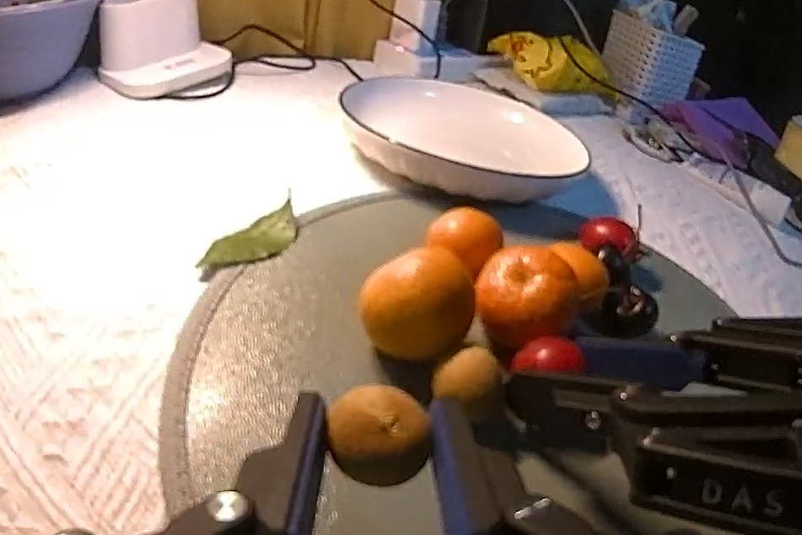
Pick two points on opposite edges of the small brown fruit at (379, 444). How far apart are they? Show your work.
True span ~ 2.3 cm
Edge pixels: (379, 384), (379, 487)
Span in the image = 487 - 384 = 103 px
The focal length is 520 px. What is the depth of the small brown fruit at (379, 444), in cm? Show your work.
Depth = focal length * true span / span in the image = 520 * 2.3 / 103 = 11.6 cm
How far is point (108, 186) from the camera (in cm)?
25.5
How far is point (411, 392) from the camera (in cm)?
18.8
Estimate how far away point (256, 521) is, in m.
0.072
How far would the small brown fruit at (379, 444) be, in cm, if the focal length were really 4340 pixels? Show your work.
Depth = focal length * true span / span in the image = 4340 * 2.3 / 103 = 96.9 cm
